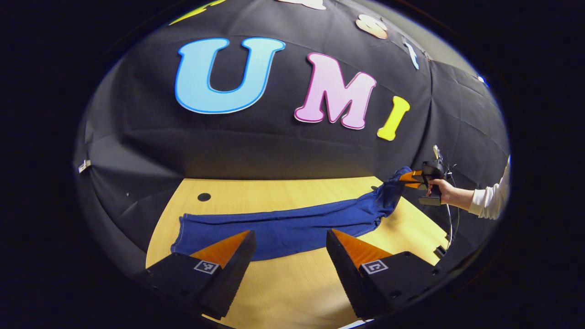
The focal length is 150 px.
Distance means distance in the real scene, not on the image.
[INFO] distance pixel (181,145) to pixel (380,87): 85.0 cm
[INFO] nearer the camera, pixel (380,87) or pixel (181,145): Pixel (181,145)
[INFO] pixel (315,245) depth from viewpoint: 36.3 cm
[INFO] pixel (270,116) / pixel (409,108) distance: 77.5 cm
